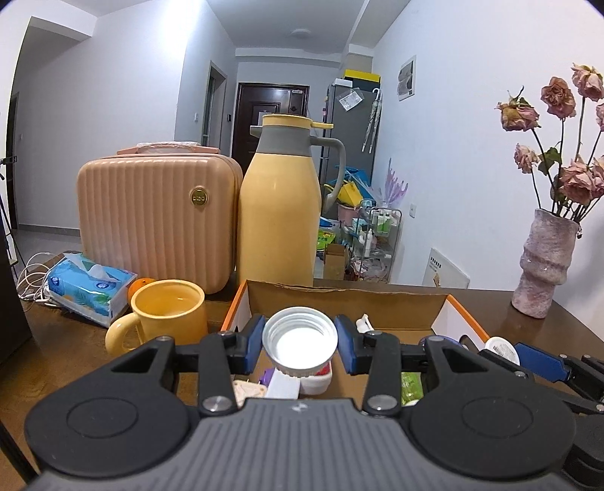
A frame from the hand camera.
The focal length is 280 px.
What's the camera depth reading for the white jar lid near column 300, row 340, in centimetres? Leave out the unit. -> 14.2
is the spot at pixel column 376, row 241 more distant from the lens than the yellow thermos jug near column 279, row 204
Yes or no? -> yes
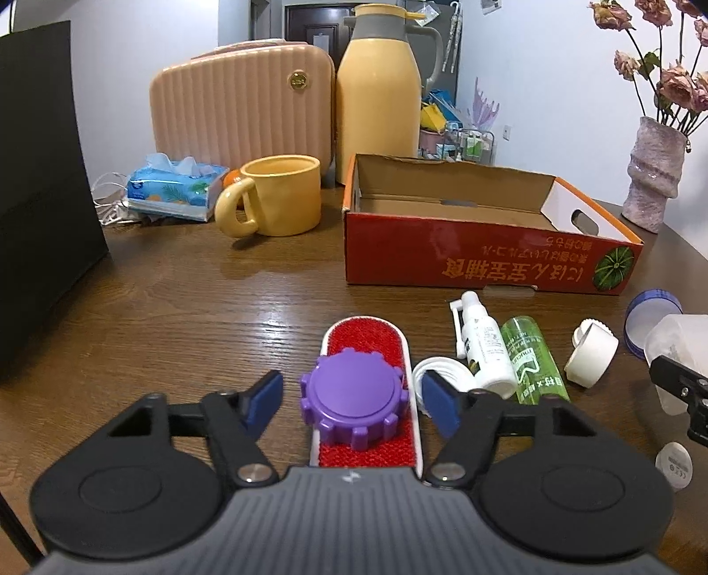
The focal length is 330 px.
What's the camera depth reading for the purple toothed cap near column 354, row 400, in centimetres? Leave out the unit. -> 14.7
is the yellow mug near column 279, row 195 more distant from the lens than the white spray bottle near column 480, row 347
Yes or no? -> yes
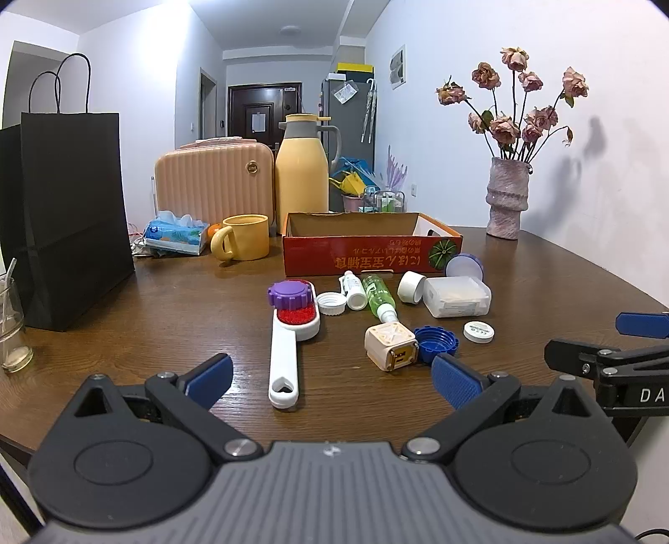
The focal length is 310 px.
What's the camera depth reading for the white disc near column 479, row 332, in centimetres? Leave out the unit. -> 35.8
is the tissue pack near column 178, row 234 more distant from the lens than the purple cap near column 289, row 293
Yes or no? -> yes
